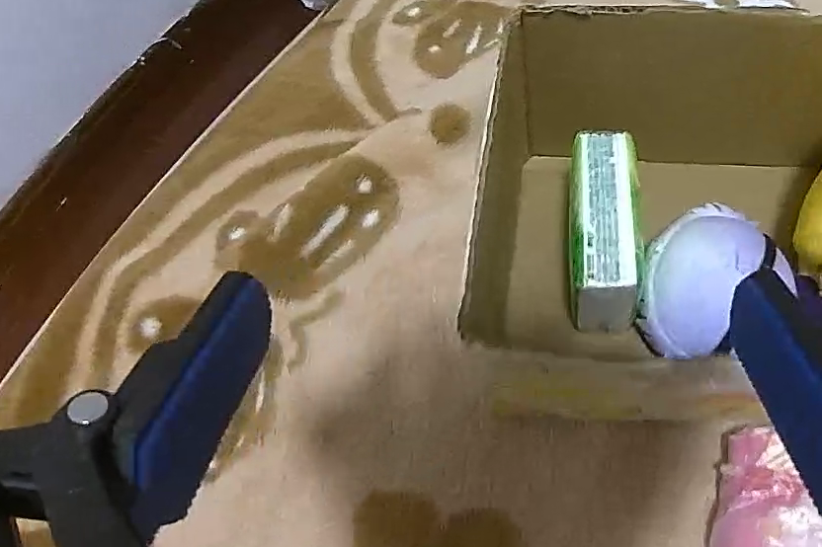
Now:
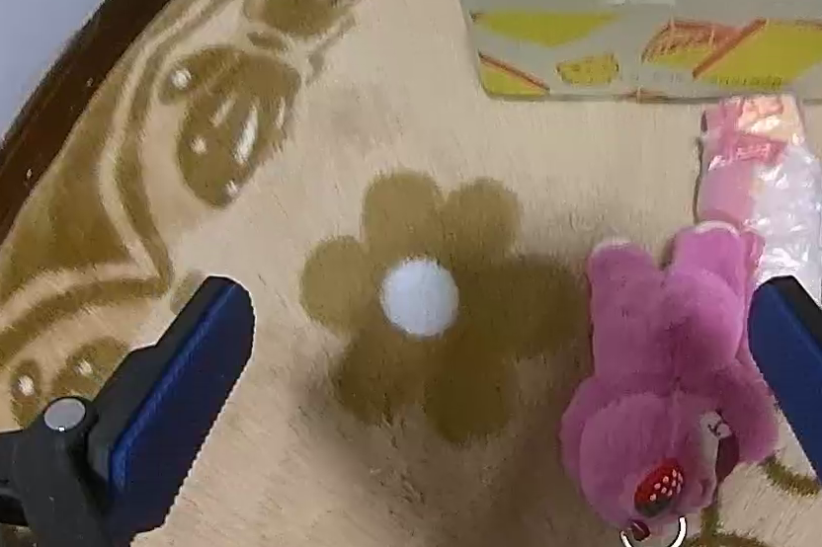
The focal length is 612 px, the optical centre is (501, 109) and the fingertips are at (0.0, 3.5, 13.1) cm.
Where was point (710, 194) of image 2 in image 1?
[726, 536]
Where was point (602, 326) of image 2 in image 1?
out of view
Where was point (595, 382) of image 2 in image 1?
out of view
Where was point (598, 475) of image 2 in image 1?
out of view
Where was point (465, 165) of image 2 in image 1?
[467, 490]
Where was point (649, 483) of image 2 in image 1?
out of view
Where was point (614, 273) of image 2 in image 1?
out of view
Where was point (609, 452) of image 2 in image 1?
out of view
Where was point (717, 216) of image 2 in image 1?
out of view
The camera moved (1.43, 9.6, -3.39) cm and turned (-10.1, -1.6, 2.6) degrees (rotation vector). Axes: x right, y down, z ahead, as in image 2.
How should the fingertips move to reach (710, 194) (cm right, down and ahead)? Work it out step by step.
In image 1: (726, 536)
Lens distortion: too large to triangulate
Depth: about 24.8 cm
Right of the camera: about 8.9 cm
Down from the camera: about 3.6 cm
From the fingertips = (right, down, depth) - fingertips = (8.9, 3.6, 24.8) - (0.0, 3.5, 13.1) = (8.9, 0.1, 11.7) cm
If I closed now, would that point be between the fingertips? no
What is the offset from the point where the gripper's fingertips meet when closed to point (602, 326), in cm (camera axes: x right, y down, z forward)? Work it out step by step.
In image 1: out of view, so can't triangulate
Depth: about 20.8 cm
Right of the camera: about 3.6 cm
Down from the camera: about 7.8 cm
From the fingertips = (right, down, depth) - fingertips = (3.6, 7.8, 20.8) - (0.0, 3.5, 13.1) = (3.6, 4.3, 7.7) cm
If I closed now, would that point be between the fingertips? no
